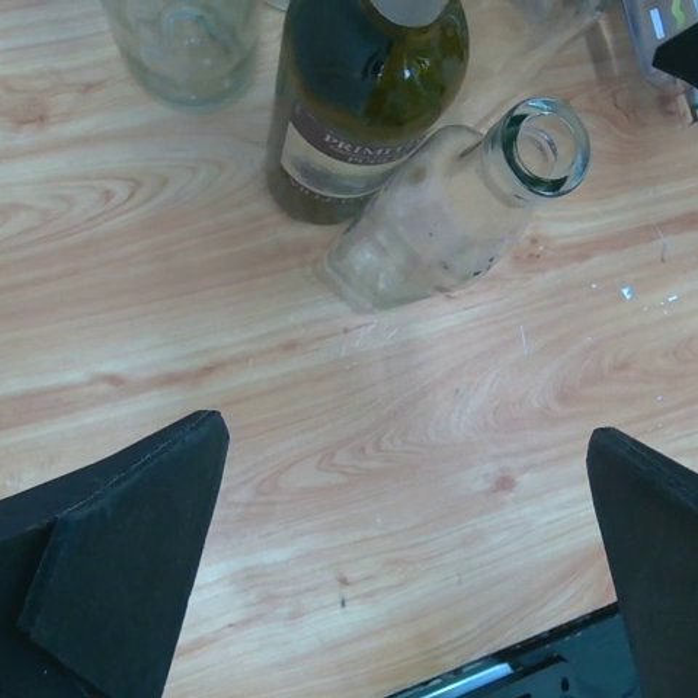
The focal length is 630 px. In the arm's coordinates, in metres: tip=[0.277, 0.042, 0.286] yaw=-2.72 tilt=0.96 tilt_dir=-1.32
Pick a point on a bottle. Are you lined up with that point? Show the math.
Bottle: at (371, 51)
Going straight down, the gripper lands at: (307, 407)
Offset right in the image ≈ 0.001 m
Offset up in the image ≈ 0.129 m
Image right, in the arm's axes = (cos(yaw), sin(yaw)) = (cos(-2.72), sin(-2.72)) = (-0.912, -0.409)
Image up, in the arm's axes = (-sin(yaw), cos(yaw)) = (0.409, -0.912)
Move = offset right · image right + offset up · image up = 0.001 · (-0.912, -0.409) + 0.129 · (0.409, -0.912) = (0.052, -0.118) m
Target = tip + move = (0.277, 0.042) + (0.052, -0.118) = (0.329, -0.076) m
Distance to move = √(0.052² + (-0.118)²) = 0.129 m
Lined up (within 0.02 m)? 0.129 ≥ 0.02, so no
